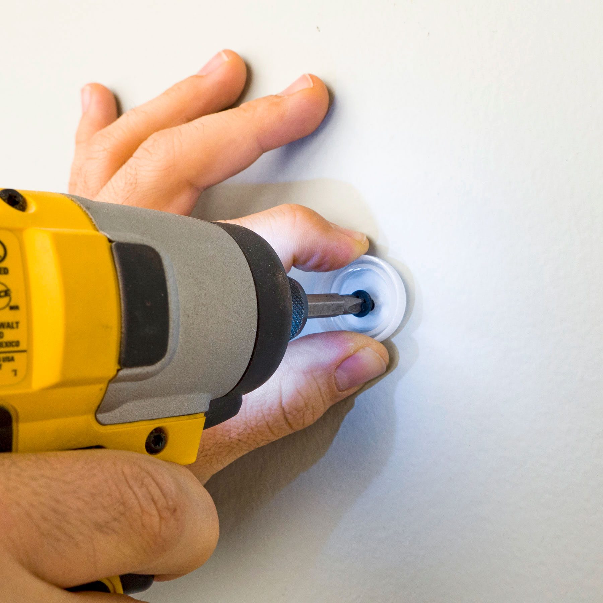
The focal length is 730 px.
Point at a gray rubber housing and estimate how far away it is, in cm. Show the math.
Pixel: (191, 315)
Edges: (182, 217), (186, 414)
Apparent span = √((186 − 182)² + (414 − 217)²) = 197 px
Physical span ≈ 6.1 cm
Distance = focal length × physical span / apparent span = 730 × 6.1 / 197 = 22.6 cm
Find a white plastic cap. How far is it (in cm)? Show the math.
Pixel: (374, 287)
Edges: (315, 278), (403, 311)
Apparent span = √((403 − 315)² + (311 − 278)²) = 94 px
Physical span ≈ 3.9 cm
Distance = focal length × physical span / apparent span = 730 × 3.9 / 94 = 30.3 cm
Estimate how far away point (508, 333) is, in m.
0.26
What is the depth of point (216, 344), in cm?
22.5
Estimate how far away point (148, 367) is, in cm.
21.5
